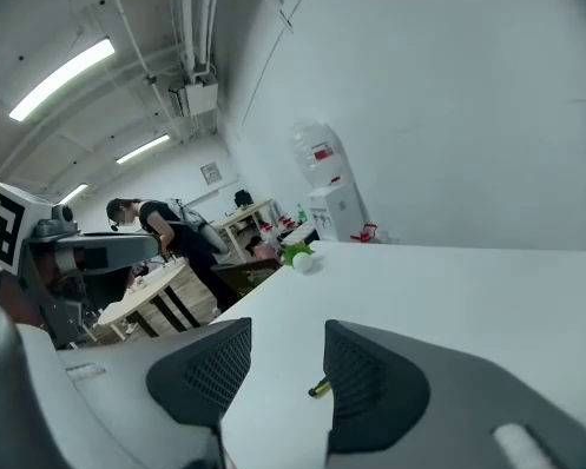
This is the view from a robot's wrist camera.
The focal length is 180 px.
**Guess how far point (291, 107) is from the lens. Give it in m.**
The camera is 1.37 m from point (291, 107).

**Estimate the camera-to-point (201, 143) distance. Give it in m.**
4.16 m or so.

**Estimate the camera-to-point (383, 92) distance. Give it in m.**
Point (383, 92) sits about 0.68 m away.

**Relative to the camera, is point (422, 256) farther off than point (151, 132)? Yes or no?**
no

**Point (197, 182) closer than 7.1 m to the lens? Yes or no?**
yes

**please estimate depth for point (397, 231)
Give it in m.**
Approximately 1.09 m.

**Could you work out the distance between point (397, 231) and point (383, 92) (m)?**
0.83 m or so.

